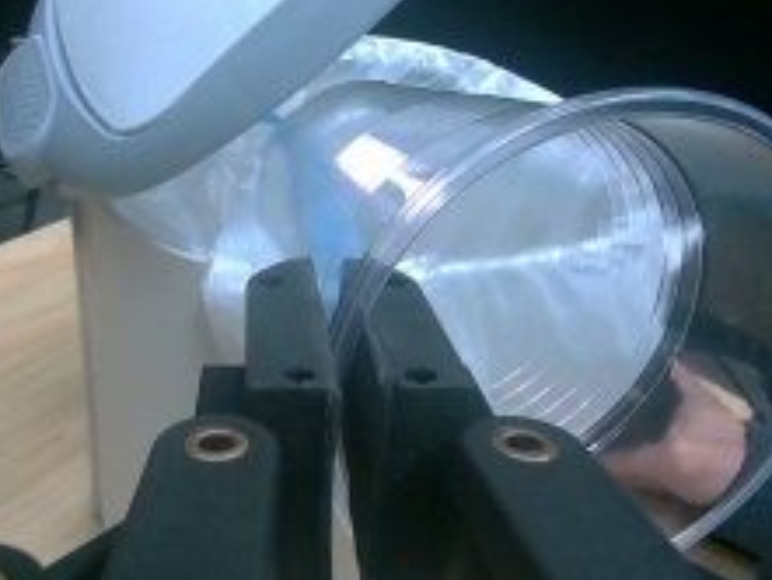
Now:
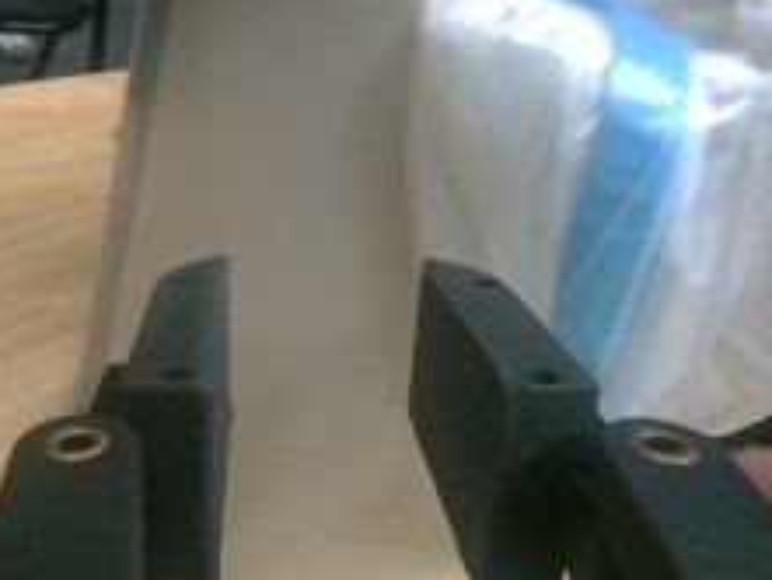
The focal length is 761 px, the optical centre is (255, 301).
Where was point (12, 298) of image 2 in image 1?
[33, 431]
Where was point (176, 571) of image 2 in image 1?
on the gripper
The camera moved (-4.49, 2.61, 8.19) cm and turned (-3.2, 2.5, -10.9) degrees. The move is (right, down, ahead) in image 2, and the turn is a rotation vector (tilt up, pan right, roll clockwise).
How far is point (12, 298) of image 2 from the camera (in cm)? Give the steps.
Match in image 1: (33, 431)
Lens distortion: small
With the camera's turn undone = (33, 431) rotated by (3.2, -2.5, 10.9) degrees = (-19, 342)
Parallax in y = 342 − 298 = 44 px
Pixels from centre = 342 − 301 = 41 px
Depth = (focal length × move down − pixels from centre × move ahead) ÷ parallax = (761 × 2.61 − 41 × 8.19) ÷ 44 = (1986.21 − 335.79) ÷ 44 = 1650.42 ÷ 44 = 37.5 cm
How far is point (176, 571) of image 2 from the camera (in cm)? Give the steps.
Match in image 1: it moves with the camera, so can't triangulate
Estimated depth ≈ 8.1 cm
